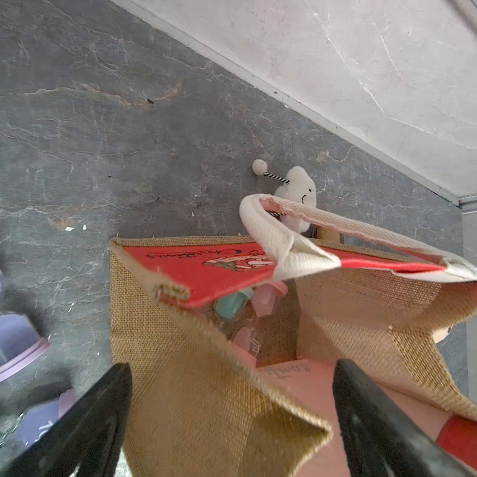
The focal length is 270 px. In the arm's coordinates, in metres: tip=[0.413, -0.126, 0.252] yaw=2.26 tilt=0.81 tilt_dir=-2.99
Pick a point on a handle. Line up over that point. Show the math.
Handle: at (301, 257)
Going straight down, the gripper lands at: (133, 317)
Error right in the picture ≈ 0.029 m
Error up in the picture ≈ 0.042 m
Picture right, in the arm's axes = (cos(yaw), sin(yaw)) = (cos(2.26), sin(2.26)) = (-0.636, 0.772)
Picture up, in the arm's axes = (-sin(yaw), cos(yaw)) = (-0.772, -0.636)
Move = error right × picture right + error up × picture up = 0.029 × (-0.636, 0.772) + 0.042 × (-0.772, -0.636) = (-0.051, -0.004) m
Goal = tip + move = (0.413, -0.126) + (-0.051, -0.004) = (0.362, -0.130) m
Distance to move = √((-0.051)² + (-0.004)²) = 0.051 m
Lined up before the move (within 0.02 m)? 0.051 ≥ 0.02, so no
